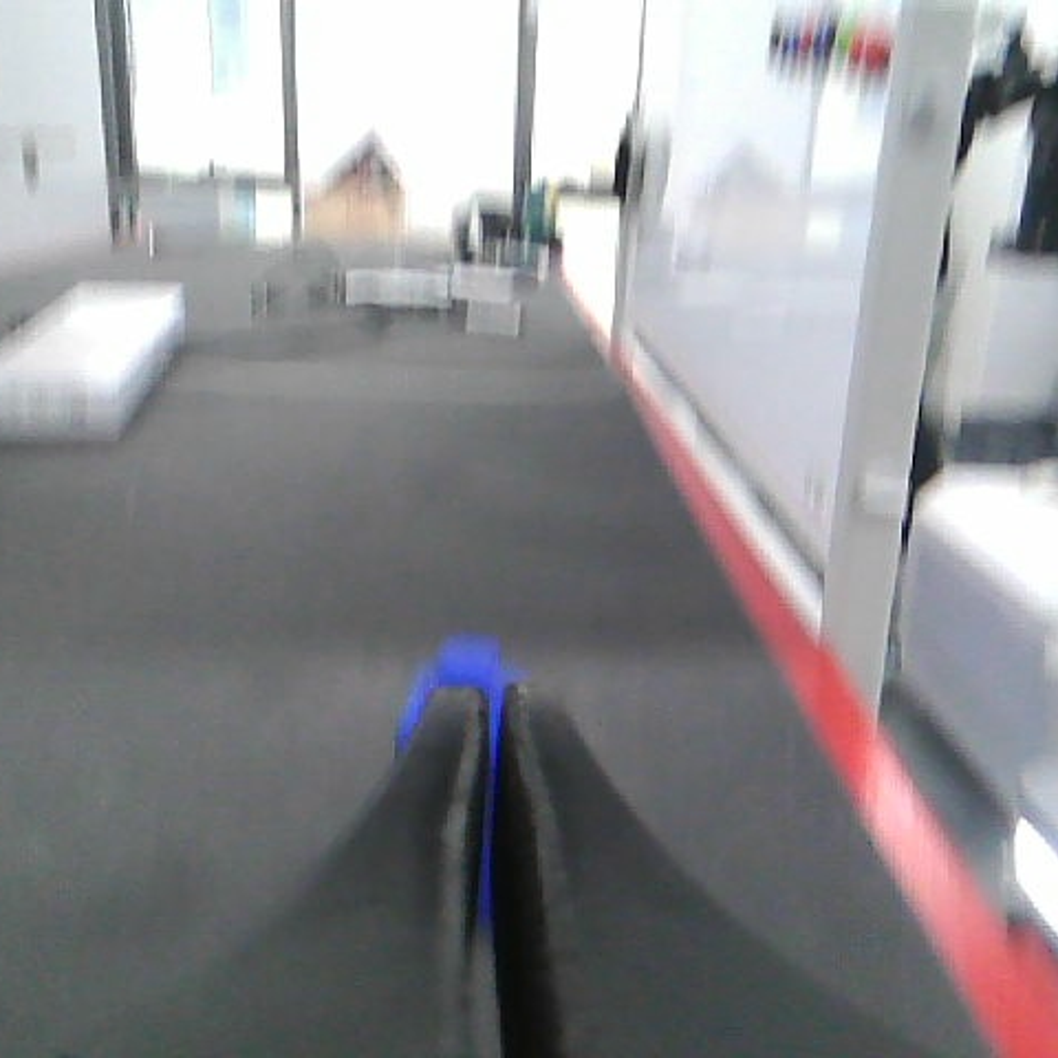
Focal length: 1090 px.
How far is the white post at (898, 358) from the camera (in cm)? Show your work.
Physical size ≈ 3.9 cm
Endpoints: (854, 352), (926, 362)
Size in the image = √((926 - 854)² + (362 - 352)²) = 73 px
Distance = focal length · physical size / size in the image = 1090 · 3.9 / 73 = 58.2 cm
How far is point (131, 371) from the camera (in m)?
1.14
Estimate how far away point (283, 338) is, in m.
1.60
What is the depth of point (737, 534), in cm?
84.7
